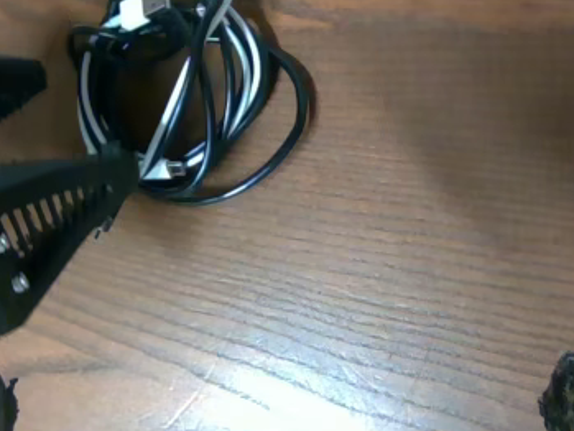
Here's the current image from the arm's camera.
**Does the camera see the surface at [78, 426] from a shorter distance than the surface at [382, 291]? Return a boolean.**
False

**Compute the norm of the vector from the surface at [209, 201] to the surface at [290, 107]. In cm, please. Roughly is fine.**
About 6 centimeters

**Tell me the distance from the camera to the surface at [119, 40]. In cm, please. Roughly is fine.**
About 26 centimeters

